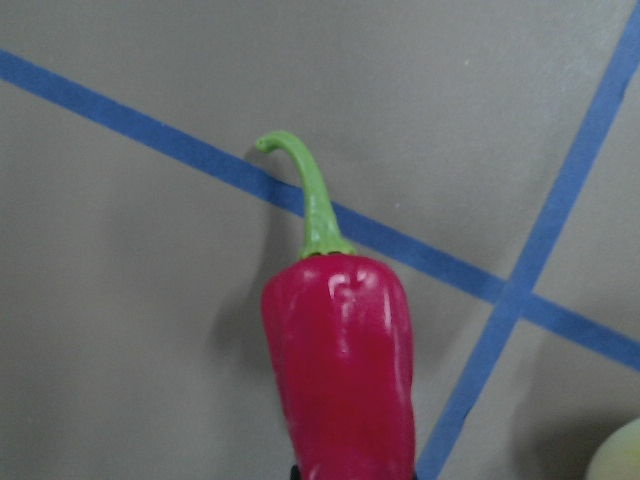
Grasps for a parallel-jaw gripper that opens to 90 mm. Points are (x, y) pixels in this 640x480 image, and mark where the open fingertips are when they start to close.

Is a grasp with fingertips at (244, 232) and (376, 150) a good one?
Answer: Yes

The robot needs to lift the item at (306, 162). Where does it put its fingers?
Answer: [[268, 190], [341, 152]]

